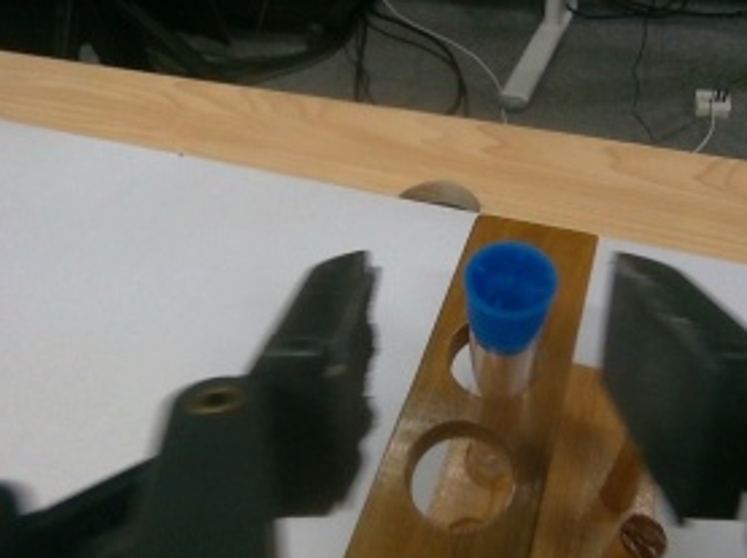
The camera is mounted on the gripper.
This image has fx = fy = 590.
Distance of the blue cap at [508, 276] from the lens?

10.6 cm

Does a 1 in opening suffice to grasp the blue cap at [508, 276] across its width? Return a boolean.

true

